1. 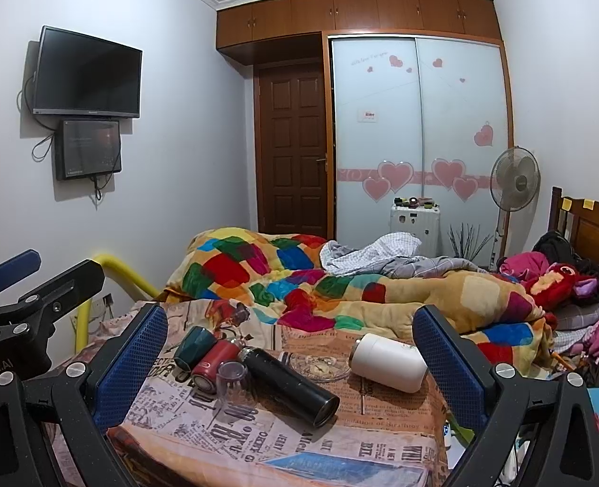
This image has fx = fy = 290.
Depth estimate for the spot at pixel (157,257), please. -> Around 180.9cm.
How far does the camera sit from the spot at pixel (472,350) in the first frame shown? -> I'd say 8.6cm.
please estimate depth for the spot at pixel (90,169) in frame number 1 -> The depth is 113.3cm.
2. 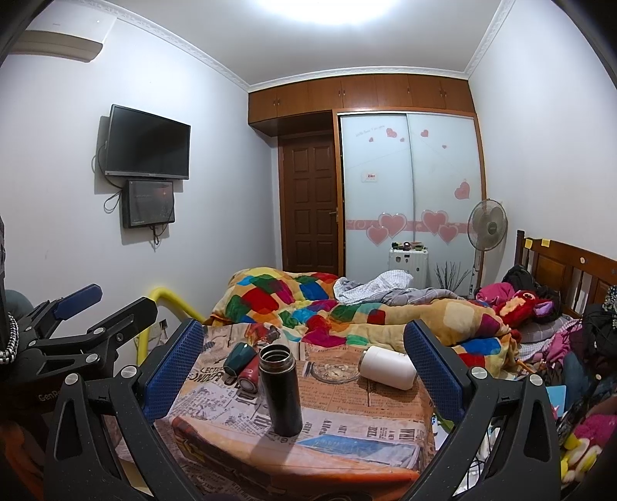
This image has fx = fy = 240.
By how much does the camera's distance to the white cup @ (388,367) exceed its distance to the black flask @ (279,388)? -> Depth difference is 12.8cm.
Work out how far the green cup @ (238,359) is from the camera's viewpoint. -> It's about 56.6cm away.
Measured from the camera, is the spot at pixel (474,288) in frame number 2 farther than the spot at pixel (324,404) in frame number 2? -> Yes.
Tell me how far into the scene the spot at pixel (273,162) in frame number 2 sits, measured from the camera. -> Roughly 310.6cm from the viewpoint.
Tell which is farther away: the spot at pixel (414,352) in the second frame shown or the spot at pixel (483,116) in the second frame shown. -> That would be the spot at pixel (483,116) in the second frame shown.
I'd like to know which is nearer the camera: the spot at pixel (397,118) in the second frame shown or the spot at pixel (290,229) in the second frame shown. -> The spot at pixel (397,118) in the second frame shown is the nearer one.
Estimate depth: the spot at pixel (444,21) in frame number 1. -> Somewhere near 164.1cm.
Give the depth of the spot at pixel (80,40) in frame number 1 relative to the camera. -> 85.4cm or so.
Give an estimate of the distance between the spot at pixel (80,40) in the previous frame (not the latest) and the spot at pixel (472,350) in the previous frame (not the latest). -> About 169.5cm apart.
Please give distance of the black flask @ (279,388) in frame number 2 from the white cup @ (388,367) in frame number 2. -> About 26.6cm apart.
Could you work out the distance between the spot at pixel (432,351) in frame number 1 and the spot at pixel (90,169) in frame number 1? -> Approximately 153.9cm.
